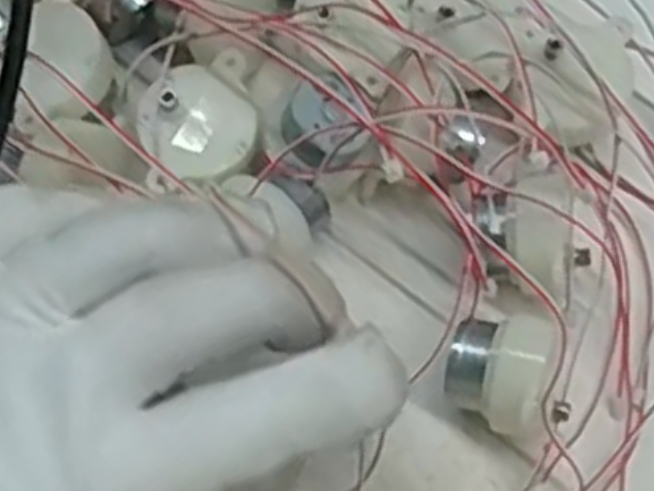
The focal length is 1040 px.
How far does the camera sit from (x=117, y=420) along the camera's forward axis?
0.213m

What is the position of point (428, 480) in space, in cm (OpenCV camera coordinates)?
(2.7, 6.3, 27.5)

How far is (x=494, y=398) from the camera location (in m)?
0.260

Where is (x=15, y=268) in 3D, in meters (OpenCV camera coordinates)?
(-0.069, 0.005, 0.229)

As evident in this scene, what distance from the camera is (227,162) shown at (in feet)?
0.918

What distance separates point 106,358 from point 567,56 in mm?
151

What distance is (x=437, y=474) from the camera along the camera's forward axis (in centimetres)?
27.5

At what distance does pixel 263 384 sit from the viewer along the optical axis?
22.0cm

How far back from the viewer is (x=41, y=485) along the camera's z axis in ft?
0.677

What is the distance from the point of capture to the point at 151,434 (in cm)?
21.2

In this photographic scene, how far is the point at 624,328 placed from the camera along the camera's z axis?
0.930 feet

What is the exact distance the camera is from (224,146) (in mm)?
281

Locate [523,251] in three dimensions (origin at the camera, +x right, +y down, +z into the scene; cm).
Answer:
(5.1, 0.2, 26.9)
